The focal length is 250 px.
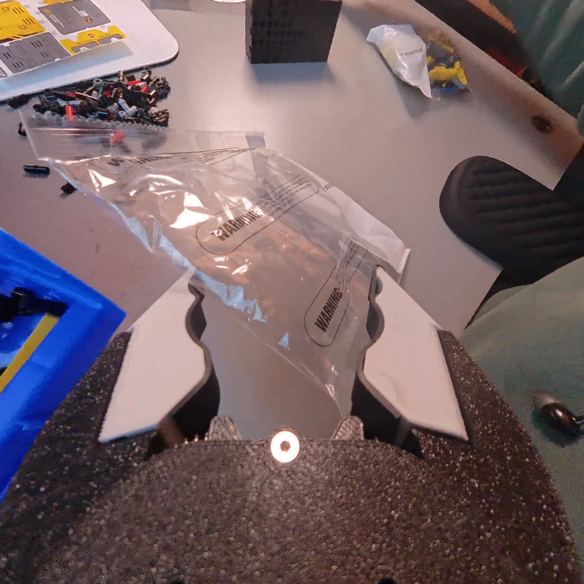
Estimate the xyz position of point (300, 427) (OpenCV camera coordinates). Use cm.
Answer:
(0.6, 9.7, 17.6)

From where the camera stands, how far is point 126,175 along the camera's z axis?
105mm

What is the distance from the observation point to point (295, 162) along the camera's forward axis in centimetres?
25.7

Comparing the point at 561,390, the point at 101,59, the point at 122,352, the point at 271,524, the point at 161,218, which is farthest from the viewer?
the point at 101,59

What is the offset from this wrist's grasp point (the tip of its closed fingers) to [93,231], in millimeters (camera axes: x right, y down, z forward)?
(-159, -34, 43)

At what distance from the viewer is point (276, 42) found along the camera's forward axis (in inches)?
11.20

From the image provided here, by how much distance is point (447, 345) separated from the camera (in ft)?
0.273

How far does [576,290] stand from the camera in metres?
0.171

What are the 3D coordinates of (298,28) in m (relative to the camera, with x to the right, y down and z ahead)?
(0.008, -0.301, 0.280)

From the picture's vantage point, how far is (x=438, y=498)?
0.147ft

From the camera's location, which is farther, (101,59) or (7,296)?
(101,59)

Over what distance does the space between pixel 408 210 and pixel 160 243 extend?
25.1 cm

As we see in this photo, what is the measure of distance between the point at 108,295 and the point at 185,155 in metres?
0.119

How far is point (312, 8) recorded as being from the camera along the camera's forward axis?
0.880 feet

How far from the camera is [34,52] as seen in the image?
0.758ft

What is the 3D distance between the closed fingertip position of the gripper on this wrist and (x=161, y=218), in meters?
0.076

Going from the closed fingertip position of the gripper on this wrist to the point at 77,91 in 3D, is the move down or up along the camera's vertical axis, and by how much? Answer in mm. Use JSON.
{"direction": "up", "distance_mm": 178}

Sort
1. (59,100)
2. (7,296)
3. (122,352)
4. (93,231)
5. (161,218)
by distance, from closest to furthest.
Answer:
(122,352) → (161,218) → (7,296) → (93,231) → (59,100)

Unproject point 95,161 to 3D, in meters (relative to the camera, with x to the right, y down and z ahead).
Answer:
(-0.122, -0.081, 0.152)

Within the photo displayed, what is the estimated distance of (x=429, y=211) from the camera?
10.54 inches

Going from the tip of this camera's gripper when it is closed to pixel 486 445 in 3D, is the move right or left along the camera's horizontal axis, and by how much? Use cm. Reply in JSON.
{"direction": "right", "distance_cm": 4.5}

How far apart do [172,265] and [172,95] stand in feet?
0.642

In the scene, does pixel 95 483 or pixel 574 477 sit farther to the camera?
pixel 574 477

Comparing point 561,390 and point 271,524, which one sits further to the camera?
point 561,390

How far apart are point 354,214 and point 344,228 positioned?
0.103ft

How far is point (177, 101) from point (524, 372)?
1.251 feet

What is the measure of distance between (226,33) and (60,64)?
0.189 m
